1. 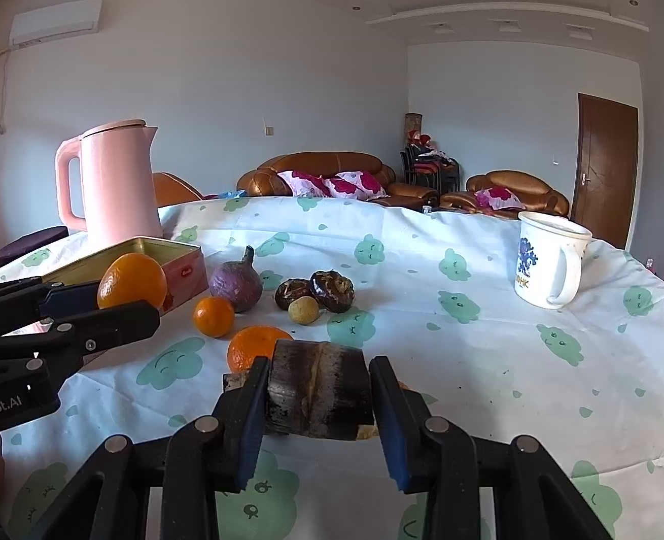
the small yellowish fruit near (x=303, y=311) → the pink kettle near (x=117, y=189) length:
1.2 ft
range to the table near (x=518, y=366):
0.7 ft
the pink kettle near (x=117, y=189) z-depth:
1.3 ft
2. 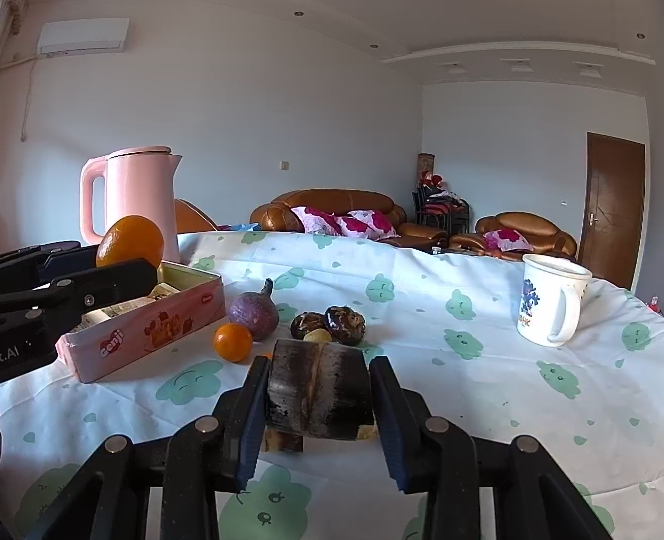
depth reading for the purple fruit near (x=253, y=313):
0.9 ft
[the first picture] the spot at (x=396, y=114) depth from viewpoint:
13.6 ft
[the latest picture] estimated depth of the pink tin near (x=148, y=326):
0.8 ft
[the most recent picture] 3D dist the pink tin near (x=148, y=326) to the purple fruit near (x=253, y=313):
0.3 ft
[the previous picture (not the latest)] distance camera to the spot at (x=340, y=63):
10.5 ft
